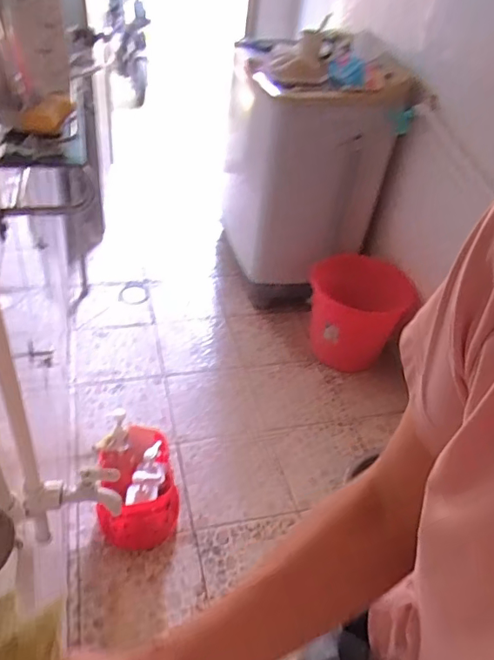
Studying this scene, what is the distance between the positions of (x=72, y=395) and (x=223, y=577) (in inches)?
29.48

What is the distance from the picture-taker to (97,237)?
2.37 metres

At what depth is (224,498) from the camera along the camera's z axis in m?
1.45

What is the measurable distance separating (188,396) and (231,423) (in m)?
0.18

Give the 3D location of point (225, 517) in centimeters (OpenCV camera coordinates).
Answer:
(-5.8, 51.1, 140.0)

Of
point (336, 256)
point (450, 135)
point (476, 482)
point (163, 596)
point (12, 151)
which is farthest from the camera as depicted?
point (336, 256)

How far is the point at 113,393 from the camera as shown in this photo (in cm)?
167.1

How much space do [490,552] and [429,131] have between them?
1.71 m

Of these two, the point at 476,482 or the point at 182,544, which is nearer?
the point at 476,482

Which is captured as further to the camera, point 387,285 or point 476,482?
point 387,285

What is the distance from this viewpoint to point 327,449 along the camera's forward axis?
1.61 meters

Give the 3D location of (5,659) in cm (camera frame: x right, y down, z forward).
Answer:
(-16.7, 22.8, 35.5)

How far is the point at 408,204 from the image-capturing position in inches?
68.45

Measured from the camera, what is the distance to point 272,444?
1610 mm

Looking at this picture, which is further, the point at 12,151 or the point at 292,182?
the point at 292,182

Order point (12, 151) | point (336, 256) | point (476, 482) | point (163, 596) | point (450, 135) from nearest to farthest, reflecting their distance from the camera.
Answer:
point (476, 482) < point (12, 151) < point (163, 596) < point (450, 135) < point (336, 256)

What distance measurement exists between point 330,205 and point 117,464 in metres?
1.09

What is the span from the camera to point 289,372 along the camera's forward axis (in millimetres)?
1864

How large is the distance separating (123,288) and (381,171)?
3.543ft

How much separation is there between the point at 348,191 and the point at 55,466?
127.8 cm

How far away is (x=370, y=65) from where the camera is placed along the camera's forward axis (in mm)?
1694

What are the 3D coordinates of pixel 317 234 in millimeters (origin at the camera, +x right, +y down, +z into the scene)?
(249, -338, 1825)

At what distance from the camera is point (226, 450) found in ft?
5.16
